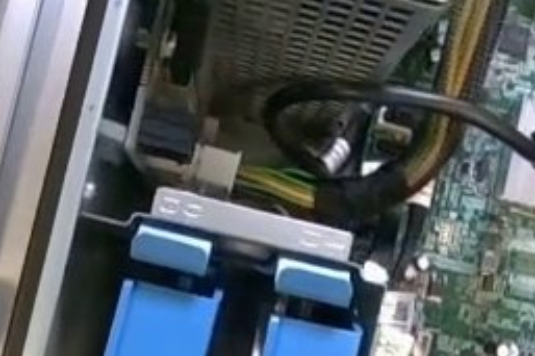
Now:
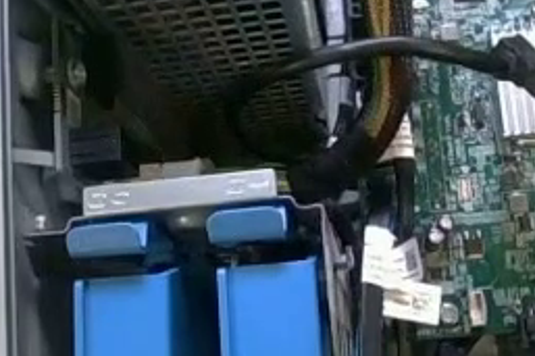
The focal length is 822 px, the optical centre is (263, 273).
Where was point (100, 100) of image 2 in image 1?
[174, 72]
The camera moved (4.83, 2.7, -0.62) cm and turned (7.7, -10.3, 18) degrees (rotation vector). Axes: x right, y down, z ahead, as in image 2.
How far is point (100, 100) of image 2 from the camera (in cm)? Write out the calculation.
In image 1: (174, 72)
Lens distortion: small
Without the rotation = (174, 72) rotated by (-7.7, 10.3, -18) degrees = (281, 199)
Parallax in x = 281 - 100 = 181 px
Pixels from centre = 281 - 263 = 18 px
Depth = (focal length * move right - pixels from centre * move ahead) / parallax = (822 * 4.83 - 18 * (-0.62)) / 181 = (3970.26 - (-11.16)) / 181 = 3981.42 / 181 = 22.0 cm
